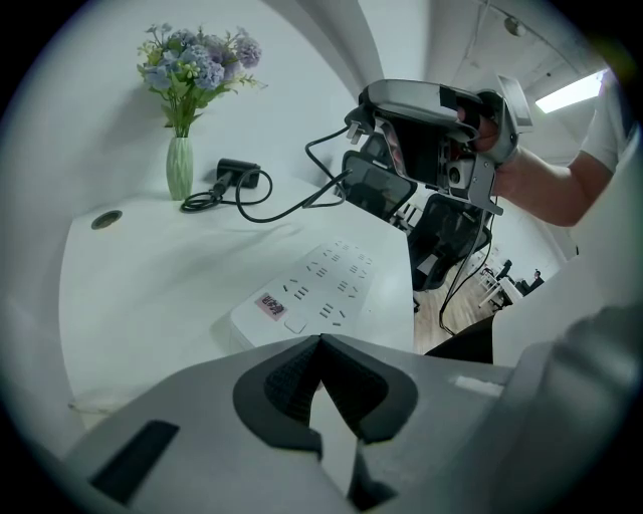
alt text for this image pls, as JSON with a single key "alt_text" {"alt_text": "Fisheye wrist view of a white desk with a power strip, a black power adapter and a vase of flowers, while a person's hand holds a gripper device on the right."}
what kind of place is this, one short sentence It looks like a bright office with white walls and black mesh chairs.
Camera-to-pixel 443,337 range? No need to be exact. 134cm
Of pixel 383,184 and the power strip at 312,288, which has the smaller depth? The power strip at 312,288
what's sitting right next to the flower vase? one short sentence A black power adapter with a coiled black cable is next to the vase.
